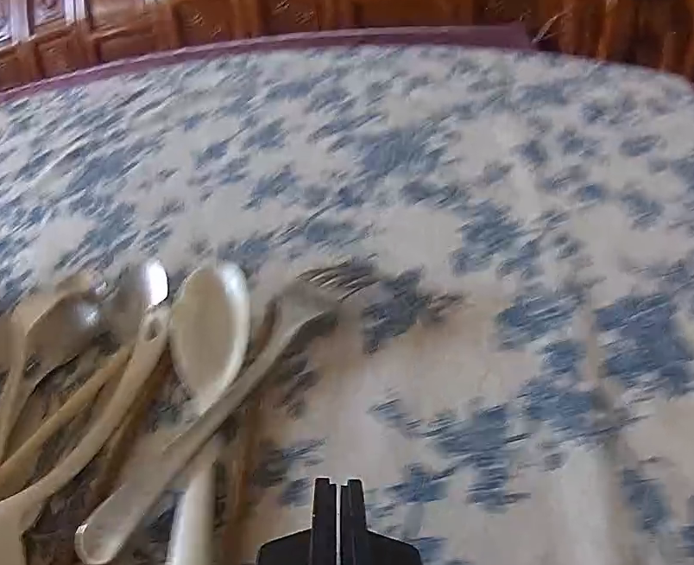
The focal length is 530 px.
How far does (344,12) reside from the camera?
1129 millimetres

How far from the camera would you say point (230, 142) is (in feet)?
1.297

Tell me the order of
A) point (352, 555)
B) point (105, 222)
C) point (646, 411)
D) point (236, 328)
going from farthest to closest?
point (105, 222) > point (236, 328) > point (646, 411) > point (352, 555)

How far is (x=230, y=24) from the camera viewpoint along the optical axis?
1.184 meters

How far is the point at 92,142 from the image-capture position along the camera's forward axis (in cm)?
44.8

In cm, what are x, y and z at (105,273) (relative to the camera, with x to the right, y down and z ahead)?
(-13.6, -0.9, 28.0)

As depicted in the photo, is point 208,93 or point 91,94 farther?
point 91,94

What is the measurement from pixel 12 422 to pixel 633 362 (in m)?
0.269

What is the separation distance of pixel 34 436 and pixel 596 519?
0.702ft

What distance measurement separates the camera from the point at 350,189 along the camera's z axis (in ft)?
1.051

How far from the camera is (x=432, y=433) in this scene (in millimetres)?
184

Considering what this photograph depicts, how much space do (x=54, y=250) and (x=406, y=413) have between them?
250 mm

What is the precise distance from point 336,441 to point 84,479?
10.0cm

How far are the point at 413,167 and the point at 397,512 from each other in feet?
0.767

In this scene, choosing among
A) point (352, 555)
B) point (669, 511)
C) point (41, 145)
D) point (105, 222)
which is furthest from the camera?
point (41, 145)

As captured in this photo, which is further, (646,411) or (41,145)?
(41,145)

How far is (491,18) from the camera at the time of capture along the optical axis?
1071 mm

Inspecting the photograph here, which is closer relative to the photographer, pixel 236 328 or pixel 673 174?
pixel 236 328

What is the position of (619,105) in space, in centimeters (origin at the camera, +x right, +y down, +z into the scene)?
(24.9, -17.2, 42.9)

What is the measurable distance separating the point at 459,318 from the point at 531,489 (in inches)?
3.38

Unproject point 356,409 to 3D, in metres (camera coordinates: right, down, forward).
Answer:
(0.004, 0.047, 0.195)

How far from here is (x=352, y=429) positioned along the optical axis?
7.38 inches

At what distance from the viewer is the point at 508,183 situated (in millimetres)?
316
